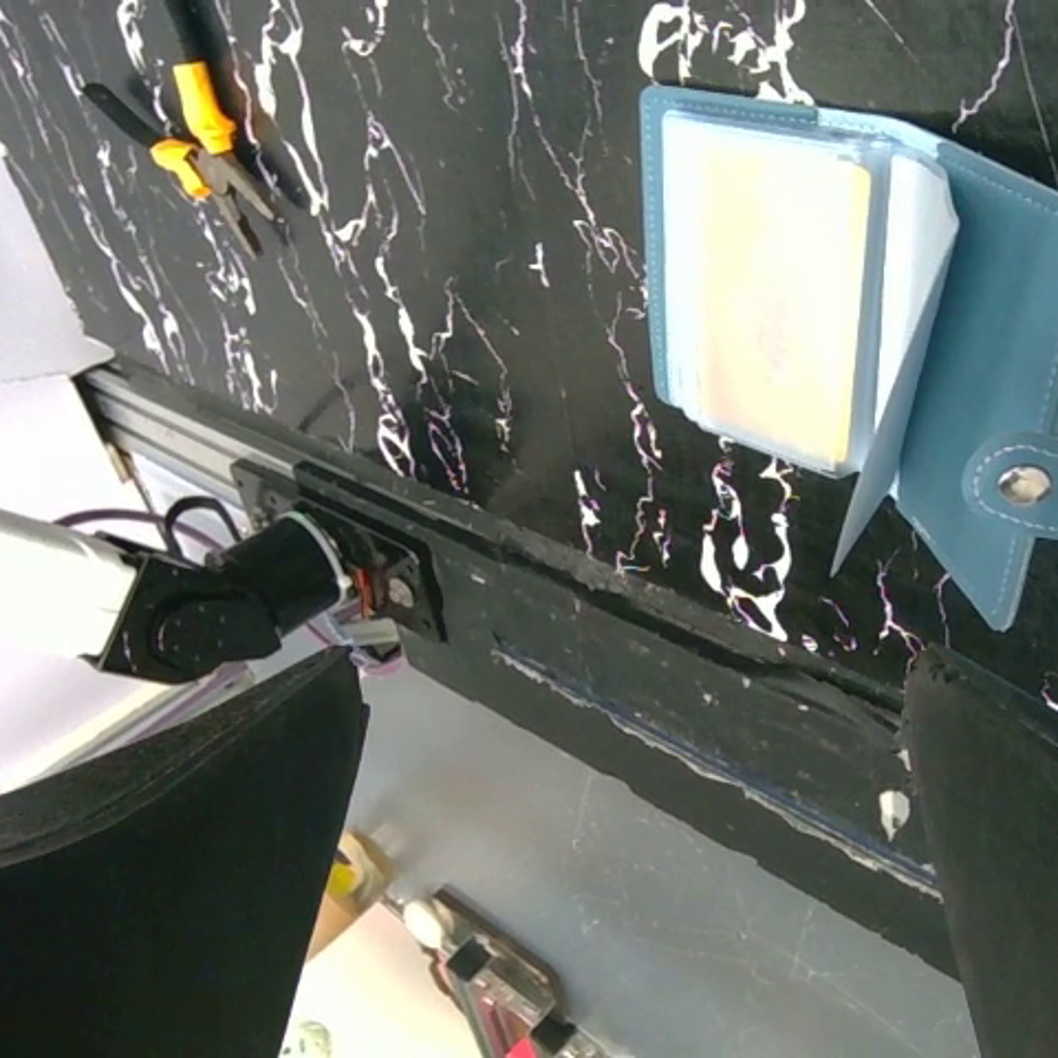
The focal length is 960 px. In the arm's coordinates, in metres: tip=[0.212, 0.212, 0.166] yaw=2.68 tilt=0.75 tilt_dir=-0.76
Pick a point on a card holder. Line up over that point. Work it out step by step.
Card holder: pixel (871, 270)
Where the gripper would land: (976, 374)
Gap right in the picture: about -0.039 m
Gap up in the picture: about 0.009 m
Picture right, in the arm's axes = (cos(yaw), sin(yaw)) = (cos(2.68), sin(2.68)) = (-0.895, 0.445)
Picture up, in the arm's axes = (-sin(yaw), cos(yaw)) = (-0.445, -0.895)
Move = gap right * picture right + gap up * picture up = -0.039 * (-0.895, 0.445) + 0.009 * (-0.445, -0.895) = (0.031, -0.025) m
Goal = tip + move = (0.212, 0.212) + (0.031, -0.025) = (0.243, 0.187) m
Distance to move = sqrt(0.031^2 + (-0.025)^2) = 0.040 m
Lined up before moving (within 0.02 m)? 0.040 >= 0.02, so no
